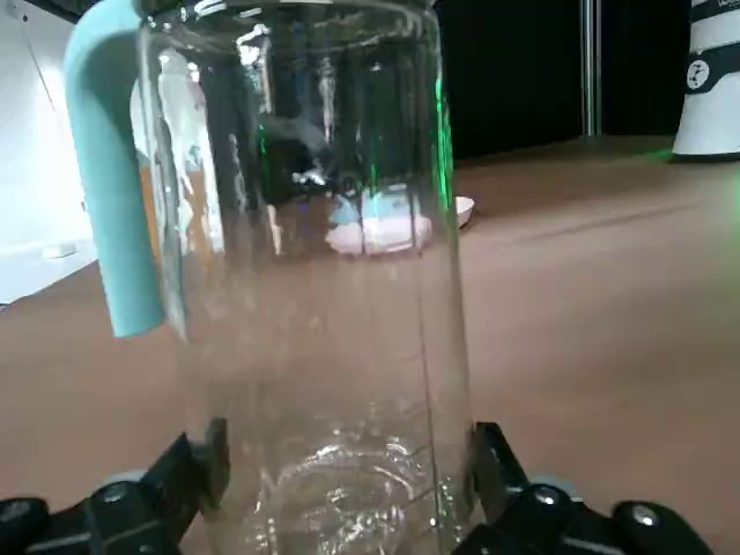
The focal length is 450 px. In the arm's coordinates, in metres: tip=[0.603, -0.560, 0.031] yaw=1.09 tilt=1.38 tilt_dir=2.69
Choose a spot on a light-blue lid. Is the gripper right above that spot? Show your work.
Light-blue lid: pixel (111, 197)
Going straight down, the gripper lands at: (365, 498)
Gap right in the image ≈ -0.068 m
Gap up in the image ≈ 0.027 m
Image right, in the arm's axes = (cos(yaw), sin(yaw)) = (cos(1.09), sin(1.09)) = (0.462, 0.887)
Image up, in the arm's axes = (-sin(yaw), cos(yaw)) = (-0.887, 0.462)
Move = gap right × image right + gap up × image up = -0.068 × (0.462, 0.887) + 0.027 × (-0.887, 0.462) = (-0.055, -0.048) m
Goal = tip + move = (0.603, -0.560) + (-0.055, -0.048) = (0.548, -0.608) m
Length of the move = √((-0.055)² + (-0.048)²) = 0.073 m
Lined up (within 0.02 m)? 0.073 ≥ 0.02, so no
